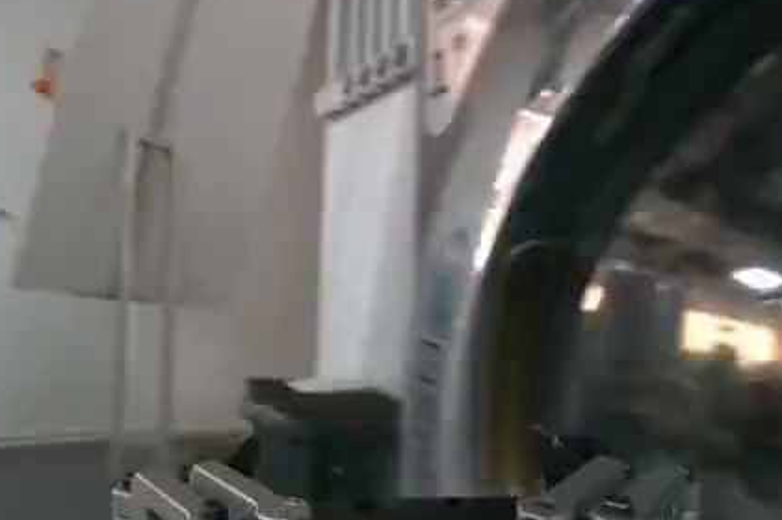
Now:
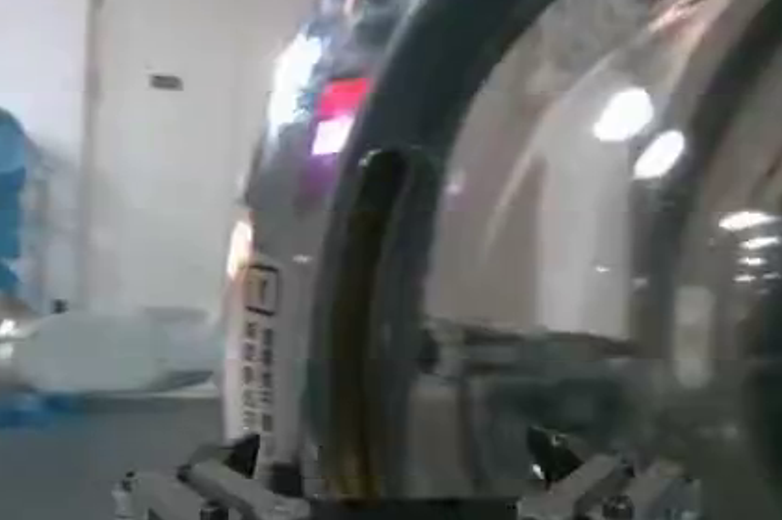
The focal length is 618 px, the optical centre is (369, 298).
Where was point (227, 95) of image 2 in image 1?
out of view
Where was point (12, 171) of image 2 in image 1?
out of view
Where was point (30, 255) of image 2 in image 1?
out of view
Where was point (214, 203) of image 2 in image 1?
out of view
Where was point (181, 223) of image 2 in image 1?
out of view
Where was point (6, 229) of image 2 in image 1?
out of view
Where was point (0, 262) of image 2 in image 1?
out of view
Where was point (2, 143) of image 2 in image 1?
out of view
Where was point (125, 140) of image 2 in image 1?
out of view
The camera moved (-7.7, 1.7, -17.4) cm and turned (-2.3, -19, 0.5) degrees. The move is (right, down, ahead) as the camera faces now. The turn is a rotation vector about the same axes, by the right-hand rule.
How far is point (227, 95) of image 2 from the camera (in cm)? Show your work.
Match in image 1: out of view, so can't triangulate
Estimated depth ≈ 313.5 cm
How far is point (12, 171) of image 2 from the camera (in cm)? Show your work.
Match in image 1: out of view, so can't triangulate
Estimated depth ≈ 261.8 cm
